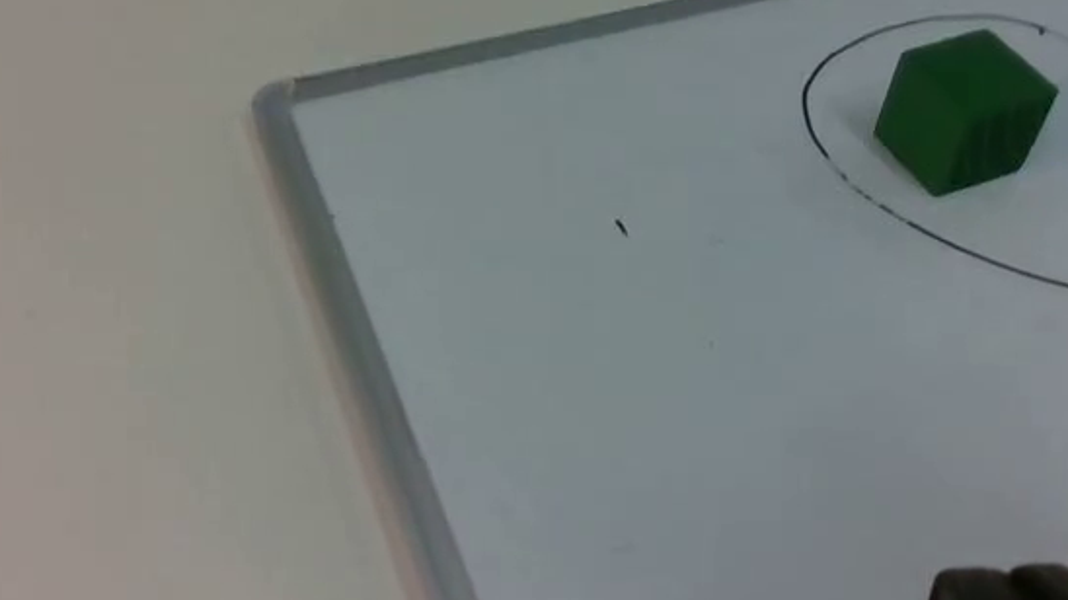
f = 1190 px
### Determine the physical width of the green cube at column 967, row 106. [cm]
Roughly 7.6 centimeters

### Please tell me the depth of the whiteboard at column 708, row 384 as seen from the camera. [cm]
Roughly 48.0 centimeters

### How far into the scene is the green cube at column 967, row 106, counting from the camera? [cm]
Roughly 52.0 centimeters

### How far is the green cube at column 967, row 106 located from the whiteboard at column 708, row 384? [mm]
Roughly 171 millimeters

